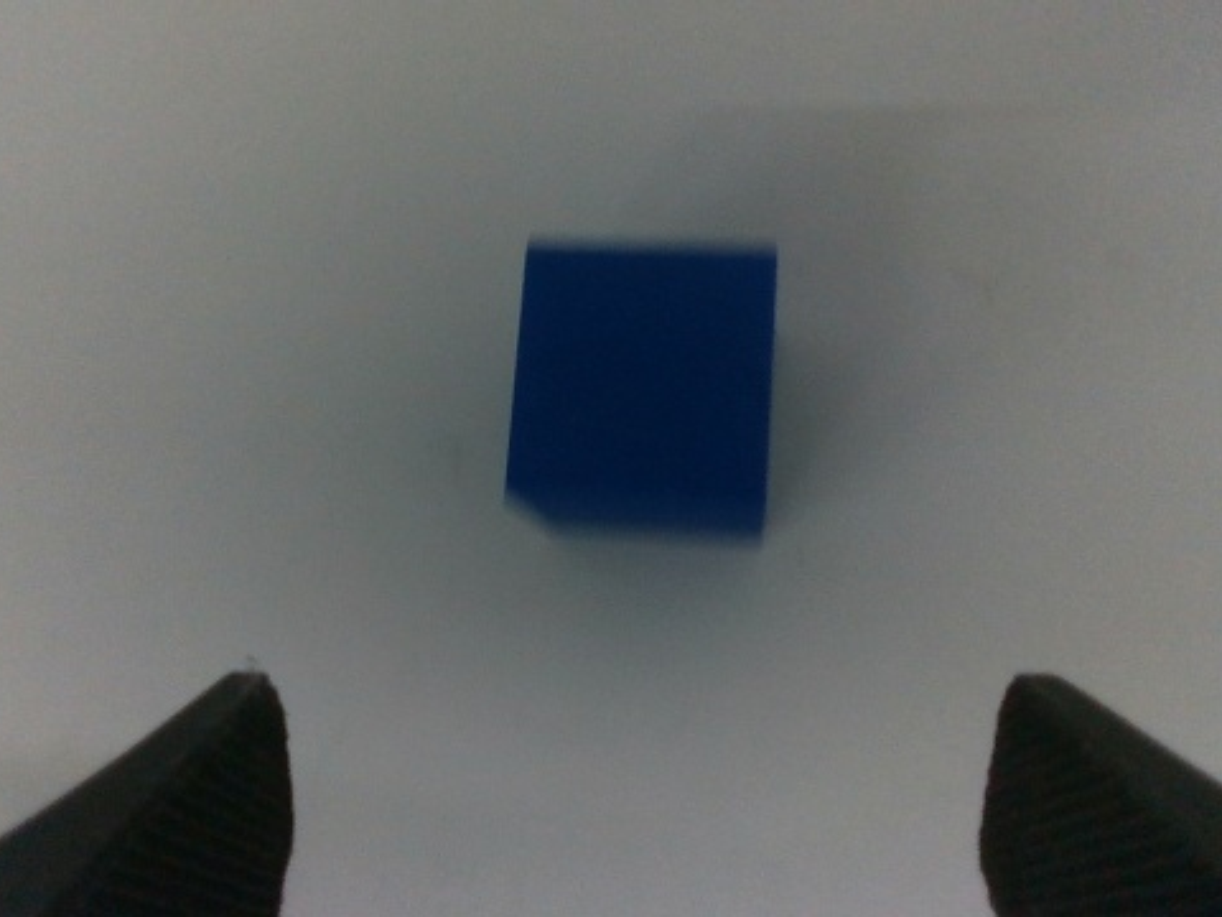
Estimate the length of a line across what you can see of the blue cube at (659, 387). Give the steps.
Physical size ≈ 4.9 cm
Opposite edges: (514, 378), (771, 395)
Apparent size = √((771 - 514)² + (395 - 378)²) = 258 px
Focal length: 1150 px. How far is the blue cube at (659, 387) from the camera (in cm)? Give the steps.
Distance = focal length · physical size / apparent size = 1150 · 4.9 / 258 = 21.8 cm
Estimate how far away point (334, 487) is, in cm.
27.7
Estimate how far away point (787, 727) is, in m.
0.253
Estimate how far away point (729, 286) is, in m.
0.222
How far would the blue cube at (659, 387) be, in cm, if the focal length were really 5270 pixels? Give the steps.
Distance = focal length · physical size / apparent size = 5270 · 4.9 / 258 = 100.1 cm
